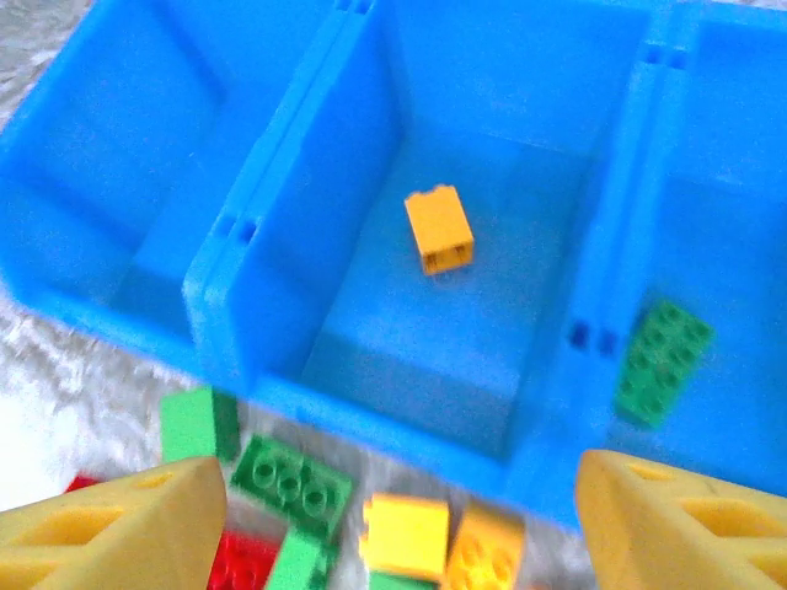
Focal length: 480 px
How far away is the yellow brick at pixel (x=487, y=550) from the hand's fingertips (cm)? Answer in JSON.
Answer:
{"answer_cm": 17.3}
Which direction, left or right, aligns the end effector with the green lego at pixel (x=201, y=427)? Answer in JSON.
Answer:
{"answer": "left"}
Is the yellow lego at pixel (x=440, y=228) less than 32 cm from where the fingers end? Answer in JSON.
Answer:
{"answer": true}
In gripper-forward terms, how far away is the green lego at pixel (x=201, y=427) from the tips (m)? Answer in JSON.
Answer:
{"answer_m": 0.138}
